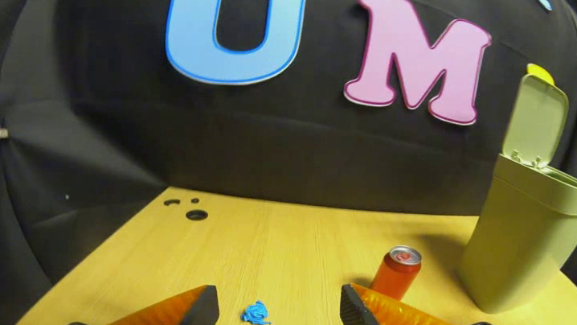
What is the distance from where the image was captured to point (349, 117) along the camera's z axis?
21.43 inches

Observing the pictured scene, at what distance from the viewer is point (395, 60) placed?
0.480 metres

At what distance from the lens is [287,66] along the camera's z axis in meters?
0.493

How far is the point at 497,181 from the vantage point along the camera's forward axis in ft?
1.173

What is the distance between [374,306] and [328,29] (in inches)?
21.15

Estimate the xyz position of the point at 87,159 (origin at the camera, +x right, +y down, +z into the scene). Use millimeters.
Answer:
(-523, -17, 522)

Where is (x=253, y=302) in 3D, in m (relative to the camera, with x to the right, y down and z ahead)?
(-0.051, 0.241, 0.334)

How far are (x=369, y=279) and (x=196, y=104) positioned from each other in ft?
1.774

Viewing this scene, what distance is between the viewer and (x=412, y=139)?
553mm

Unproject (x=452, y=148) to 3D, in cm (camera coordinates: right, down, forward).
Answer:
(41.0, -4.6, 54.8)

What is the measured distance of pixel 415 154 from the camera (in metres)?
0.566

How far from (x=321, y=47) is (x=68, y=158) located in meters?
0.685

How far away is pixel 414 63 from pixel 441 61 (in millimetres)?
76

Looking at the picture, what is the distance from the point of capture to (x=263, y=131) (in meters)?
0.565

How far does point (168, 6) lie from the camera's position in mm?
425

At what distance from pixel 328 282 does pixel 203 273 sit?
217 millimetres

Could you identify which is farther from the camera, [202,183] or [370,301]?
[202,183]

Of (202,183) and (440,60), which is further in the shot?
(202,183)

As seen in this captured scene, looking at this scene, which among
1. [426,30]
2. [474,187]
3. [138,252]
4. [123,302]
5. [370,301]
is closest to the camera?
[370,301]

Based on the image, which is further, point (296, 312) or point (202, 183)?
point (202, 183)

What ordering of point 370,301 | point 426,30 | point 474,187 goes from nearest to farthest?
1. point 370,301
2. point 426,30
3. point 474,187

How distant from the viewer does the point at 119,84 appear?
489mm

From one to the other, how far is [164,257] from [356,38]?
0.621 metres
